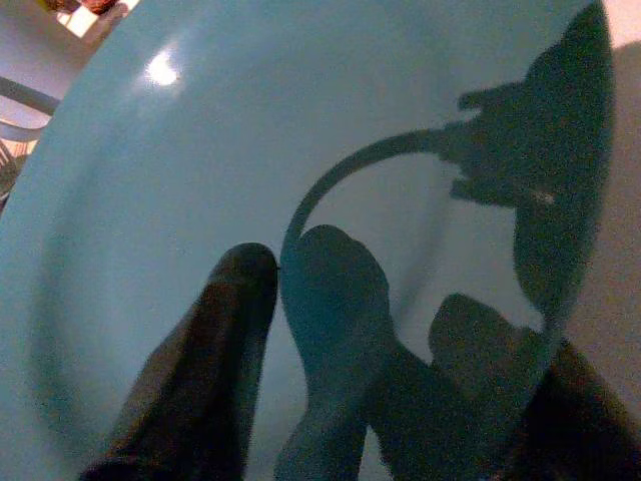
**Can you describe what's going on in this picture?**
A smooth blue-green plate fills most of the view, seen from very close up. Dark gripper fingers reach in from the bottom, and strong shadows fall across the surface, including a curved one. A bright spot of reflected light shows near the top left.

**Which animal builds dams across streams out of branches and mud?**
A beaver

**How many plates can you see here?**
There is one plate in view.

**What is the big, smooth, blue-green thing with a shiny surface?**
A plate

**Point (304, 382) — depth? Reply in plain English.**
Point (304, 382) lies at roughly 10.1 cm from the camera.

**Looking at this photo, what's the depth of the plate at (200, 150)? Reply in plain English.**
The camera sees the plate at (200, 150) at a depth of 16.5 cm.

